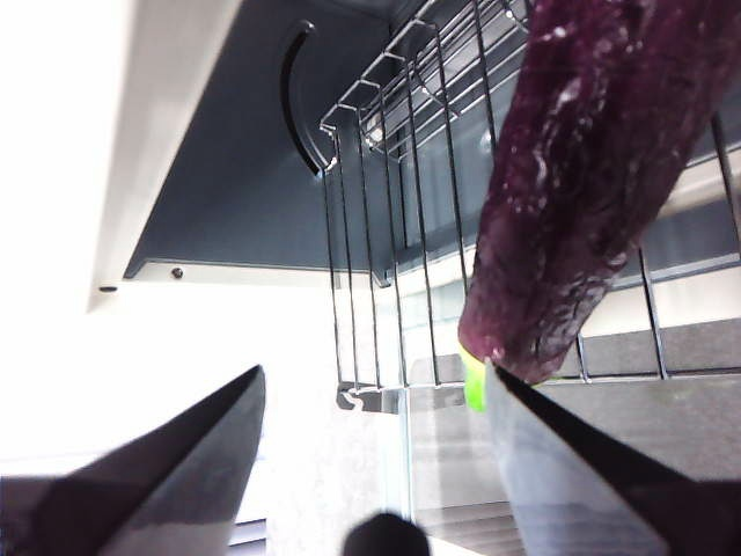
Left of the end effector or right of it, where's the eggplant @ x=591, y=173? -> Right
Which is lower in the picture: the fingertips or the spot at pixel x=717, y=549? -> The spot at pixel x=717, y=549
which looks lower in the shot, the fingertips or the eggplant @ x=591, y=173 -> The fingertips
